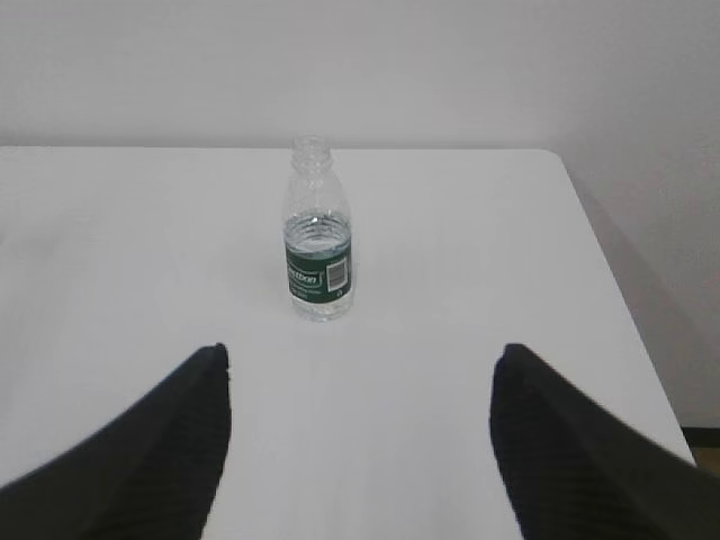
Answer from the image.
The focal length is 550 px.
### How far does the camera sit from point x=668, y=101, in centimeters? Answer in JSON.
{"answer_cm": 68.7}

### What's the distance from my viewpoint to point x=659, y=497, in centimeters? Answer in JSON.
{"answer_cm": 6.6}

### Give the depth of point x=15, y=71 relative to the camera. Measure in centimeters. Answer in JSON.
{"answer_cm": 72.2}

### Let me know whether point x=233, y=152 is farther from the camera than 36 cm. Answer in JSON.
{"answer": true}

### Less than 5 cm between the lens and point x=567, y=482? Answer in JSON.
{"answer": false}

